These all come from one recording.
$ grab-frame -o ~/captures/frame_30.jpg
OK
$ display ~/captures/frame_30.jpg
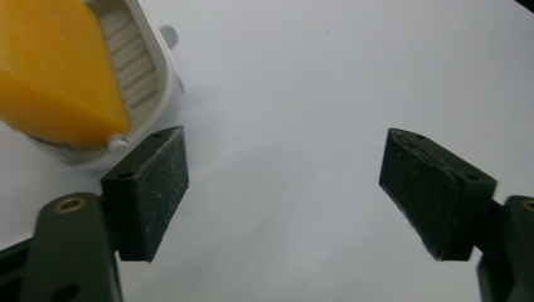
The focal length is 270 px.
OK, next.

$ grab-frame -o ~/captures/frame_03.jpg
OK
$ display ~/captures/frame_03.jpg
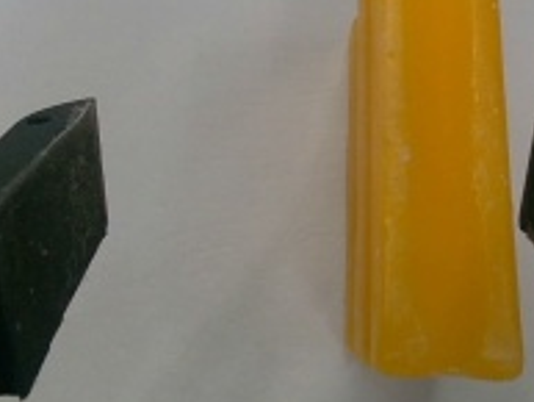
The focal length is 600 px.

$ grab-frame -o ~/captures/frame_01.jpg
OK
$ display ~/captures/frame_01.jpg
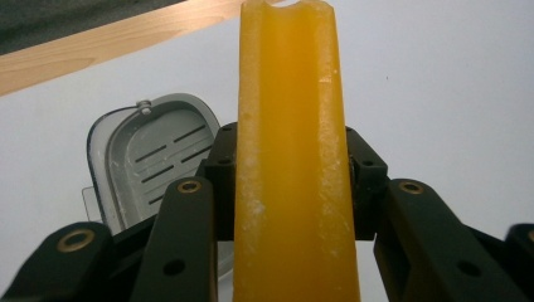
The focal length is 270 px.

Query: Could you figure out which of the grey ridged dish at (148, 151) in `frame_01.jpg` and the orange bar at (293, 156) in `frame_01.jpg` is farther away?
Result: The grey ridged dish is further.
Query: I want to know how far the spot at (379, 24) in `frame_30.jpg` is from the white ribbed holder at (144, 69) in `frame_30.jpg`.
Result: ~11.0in
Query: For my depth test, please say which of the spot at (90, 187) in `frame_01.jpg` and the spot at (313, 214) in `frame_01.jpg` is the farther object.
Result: The spot at (90, 187) in `frame_01.jpg` is further.
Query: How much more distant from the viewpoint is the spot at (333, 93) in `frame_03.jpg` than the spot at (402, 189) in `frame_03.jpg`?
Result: 3.1in farther.
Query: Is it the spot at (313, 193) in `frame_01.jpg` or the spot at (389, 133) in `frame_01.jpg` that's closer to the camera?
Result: The spot at (313, 193) in `frame_01.jpg` is in front.
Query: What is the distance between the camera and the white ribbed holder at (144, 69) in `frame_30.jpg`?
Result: Roughly 7.0in from the viewpoint.
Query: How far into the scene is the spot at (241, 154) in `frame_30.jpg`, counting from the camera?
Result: Looks like 8.1in.
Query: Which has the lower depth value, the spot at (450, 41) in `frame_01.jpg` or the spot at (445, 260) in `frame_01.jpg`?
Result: The spot at (445, 260) in `frame_01.jpg` is closest.
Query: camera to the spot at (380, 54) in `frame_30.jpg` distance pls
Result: Roughly 11.6in from the viewpoint.
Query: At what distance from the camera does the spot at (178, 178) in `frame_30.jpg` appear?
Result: 3.9in, roughly.
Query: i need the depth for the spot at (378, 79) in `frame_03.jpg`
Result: 5.4in or so.
